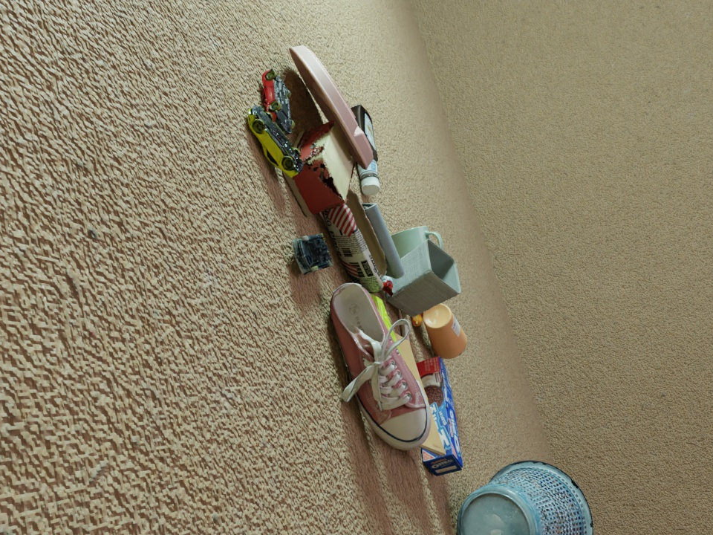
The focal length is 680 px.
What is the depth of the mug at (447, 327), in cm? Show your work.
Edge pixels: (431, 307), (457, 356)
True size ≈ 11.4 cm
Size in pixels = sqrt((457 - 431)^2 + (356 - 307)^2) = 55 px
Depth = focal length * true size / size in pixels = 680 * 11.4 / 55 = 140.9 cm
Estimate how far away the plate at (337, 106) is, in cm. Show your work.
Edge pixels: (295, 45), (370, 163)
True size ≈ 22.7 cm
Size in pixels = sqrt((370 - 295)^2 + (163 - 45)^2) = 140 px
Depth = focal length * true size / size in pixels = 680 * 22.7 / 140 = 110.3 cm
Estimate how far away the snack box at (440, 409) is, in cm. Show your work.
Edge pixels: (428, 358), (443, 474)
True size ≈ 20.7 cm
Size in pixels = sqrt((443 - 428)^2 + (474 - 358)^2) = 117 px
Depth = focal length * true size / size in pixels = 680 * 20.7 / 117 = 120.3 cm
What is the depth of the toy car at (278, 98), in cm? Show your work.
Edge pixels: (272, 69), (281, 129)
True size ≈ 8.6 cm
Size in pixels = sqrt((281 - 272)^2 + (129 - 69)^2) = 61 px
Depth = focal length * true size / size in pixels = 680 * 8.6 / 61 = 95.9 cm
